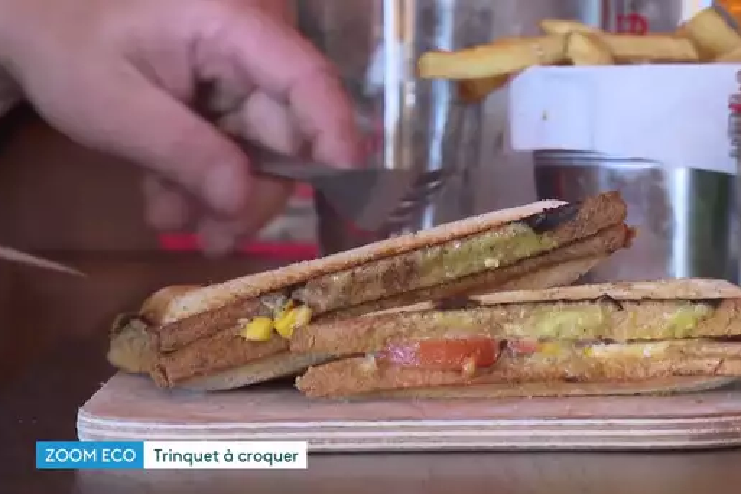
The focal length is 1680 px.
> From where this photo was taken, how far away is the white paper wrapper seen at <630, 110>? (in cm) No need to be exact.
It's roughly 54 centimeters from the lens.
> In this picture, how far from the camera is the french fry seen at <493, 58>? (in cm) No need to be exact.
Roughly 56 centimeters from the viewpoint.
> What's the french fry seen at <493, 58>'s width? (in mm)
About 11 millimeters, judging by the image.
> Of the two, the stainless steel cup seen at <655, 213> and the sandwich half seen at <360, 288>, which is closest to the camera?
The sandwich half is closest.
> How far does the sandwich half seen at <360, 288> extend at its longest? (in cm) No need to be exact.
Best guess, 15 centimeters.
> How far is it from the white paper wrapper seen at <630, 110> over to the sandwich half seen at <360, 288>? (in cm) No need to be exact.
The distance is about 13 centimeters.
